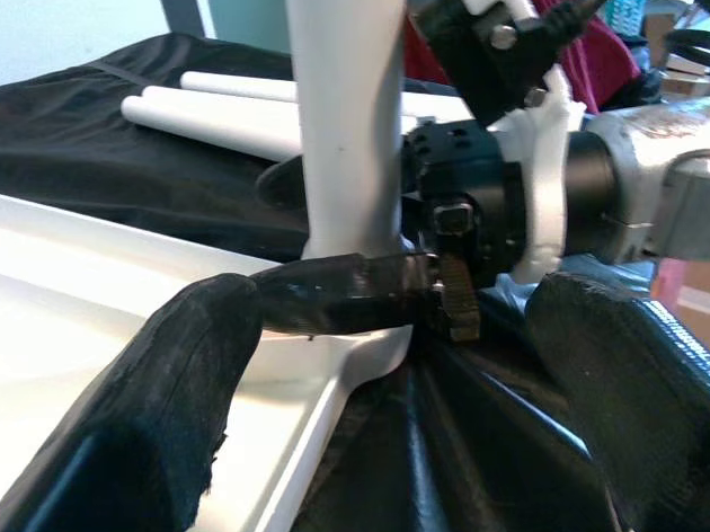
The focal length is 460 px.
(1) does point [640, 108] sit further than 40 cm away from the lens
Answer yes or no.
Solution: no
